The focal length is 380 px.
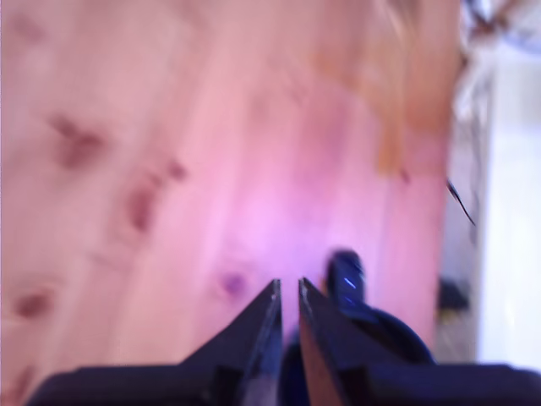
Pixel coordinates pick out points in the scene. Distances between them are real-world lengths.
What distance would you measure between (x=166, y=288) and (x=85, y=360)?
7.3 centimetres

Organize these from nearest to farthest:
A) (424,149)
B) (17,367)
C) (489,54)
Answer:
(17,367) → (424,149) → (489,54)

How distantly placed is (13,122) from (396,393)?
37.6 cm

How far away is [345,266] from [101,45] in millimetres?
298

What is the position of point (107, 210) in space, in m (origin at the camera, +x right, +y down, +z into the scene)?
(-0.132, 0.003, 0.307)

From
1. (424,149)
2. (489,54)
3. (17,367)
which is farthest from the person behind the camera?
(489,54)

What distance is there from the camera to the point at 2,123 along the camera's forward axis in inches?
12.87

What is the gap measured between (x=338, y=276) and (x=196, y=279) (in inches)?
4.94

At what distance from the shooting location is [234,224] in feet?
1.00

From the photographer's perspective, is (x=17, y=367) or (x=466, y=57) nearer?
(x=17, y=367)

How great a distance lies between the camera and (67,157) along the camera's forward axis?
31.9 centimetres

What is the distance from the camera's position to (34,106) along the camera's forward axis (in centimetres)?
33.1

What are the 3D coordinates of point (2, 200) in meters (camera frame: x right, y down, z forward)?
(-0.218, -0.004, 0.308)

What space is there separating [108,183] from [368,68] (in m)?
0.25

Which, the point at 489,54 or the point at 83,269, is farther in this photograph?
the point at 489,54

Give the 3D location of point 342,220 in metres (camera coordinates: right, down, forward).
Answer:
(0.056, 0.011, 0.305)

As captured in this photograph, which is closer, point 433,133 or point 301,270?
point 301,270

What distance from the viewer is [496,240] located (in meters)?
0.29

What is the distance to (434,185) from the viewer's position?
1.028 ft

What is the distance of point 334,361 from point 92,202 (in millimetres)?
281

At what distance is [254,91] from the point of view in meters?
0.34

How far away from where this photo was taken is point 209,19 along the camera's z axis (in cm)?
35.7

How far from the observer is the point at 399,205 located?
30.8 centimetres
